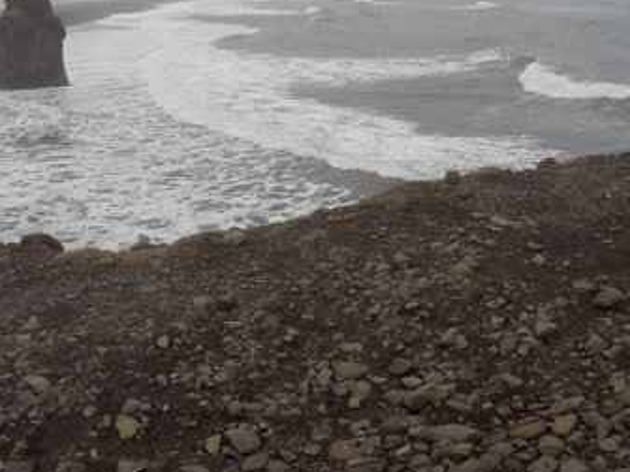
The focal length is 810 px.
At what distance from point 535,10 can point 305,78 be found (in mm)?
53160

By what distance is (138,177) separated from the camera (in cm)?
1460

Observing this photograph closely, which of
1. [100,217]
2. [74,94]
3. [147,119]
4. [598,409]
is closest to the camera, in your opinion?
[598,409]

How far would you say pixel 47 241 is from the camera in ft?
24.8

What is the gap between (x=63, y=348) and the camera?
5.37 metres

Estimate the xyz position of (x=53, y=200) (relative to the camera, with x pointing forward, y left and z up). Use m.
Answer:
(13.42, 4.25, 0.59)

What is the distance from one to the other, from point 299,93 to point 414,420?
21042 mm

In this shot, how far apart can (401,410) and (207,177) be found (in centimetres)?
1035

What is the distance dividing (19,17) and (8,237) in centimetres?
2220

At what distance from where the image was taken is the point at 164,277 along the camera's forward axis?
646cm

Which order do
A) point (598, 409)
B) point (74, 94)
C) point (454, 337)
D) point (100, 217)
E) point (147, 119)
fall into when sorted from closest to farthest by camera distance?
point (598, 409) < point (454, 337) < point (100, 217) < point (147, 119) < point (74, 94)

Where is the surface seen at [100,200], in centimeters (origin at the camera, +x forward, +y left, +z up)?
(1328, 346, 59)

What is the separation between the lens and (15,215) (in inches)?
503

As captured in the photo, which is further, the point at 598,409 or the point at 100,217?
the point at 100,217

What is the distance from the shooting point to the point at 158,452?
4.23m

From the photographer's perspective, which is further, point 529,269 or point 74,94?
point 74,94

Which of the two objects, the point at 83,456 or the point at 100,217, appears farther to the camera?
the point at 100,217

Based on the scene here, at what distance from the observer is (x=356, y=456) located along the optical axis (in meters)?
3.87

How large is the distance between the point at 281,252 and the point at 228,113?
47.7 feet

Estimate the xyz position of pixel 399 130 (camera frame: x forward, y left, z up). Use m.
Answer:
(18.88, -2.01, 2.49)

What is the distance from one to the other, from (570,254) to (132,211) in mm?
7890

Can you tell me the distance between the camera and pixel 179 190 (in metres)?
13.5

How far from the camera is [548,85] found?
84.1 ft
